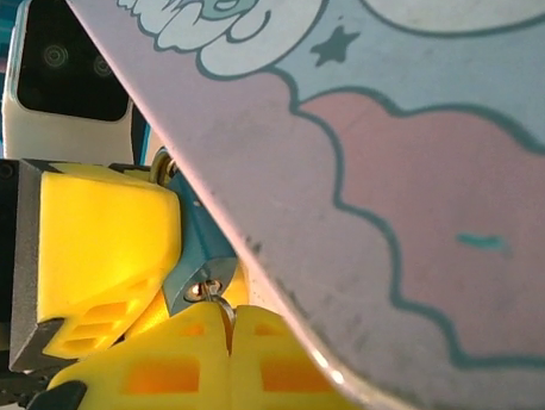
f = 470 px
1. Current distance from fingertips to the small bluish padlock? Don't use digits.
Thirteen millimetres
